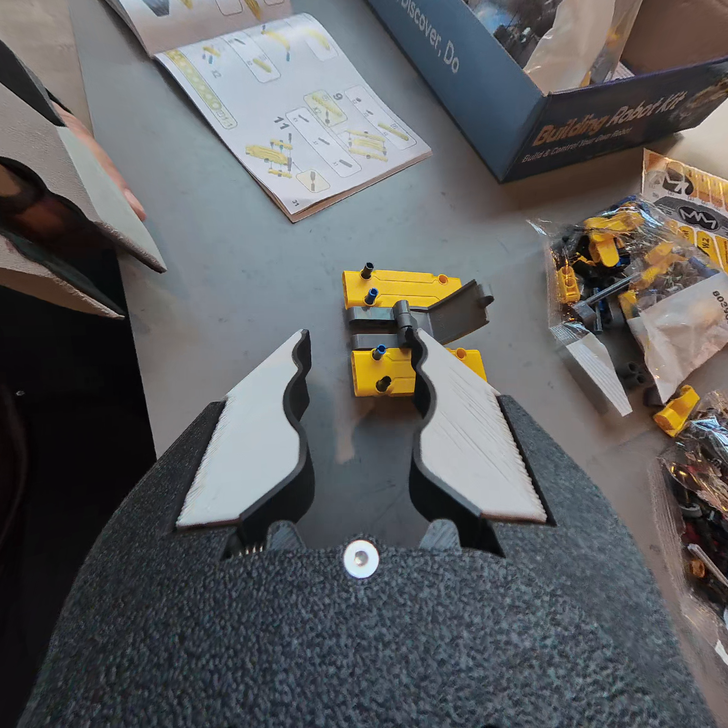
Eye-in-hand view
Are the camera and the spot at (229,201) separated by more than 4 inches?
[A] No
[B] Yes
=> B
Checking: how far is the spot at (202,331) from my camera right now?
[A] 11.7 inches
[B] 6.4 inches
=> B
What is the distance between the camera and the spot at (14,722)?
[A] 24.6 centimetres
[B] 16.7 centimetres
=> B
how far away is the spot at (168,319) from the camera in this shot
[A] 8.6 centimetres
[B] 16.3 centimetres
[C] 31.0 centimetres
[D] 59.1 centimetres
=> B
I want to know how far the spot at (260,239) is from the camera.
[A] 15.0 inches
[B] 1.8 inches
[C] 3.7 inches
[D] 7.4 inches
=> D
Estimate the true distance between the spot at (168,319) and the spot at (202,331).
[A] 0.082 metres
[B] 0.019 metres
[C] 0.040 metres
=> B
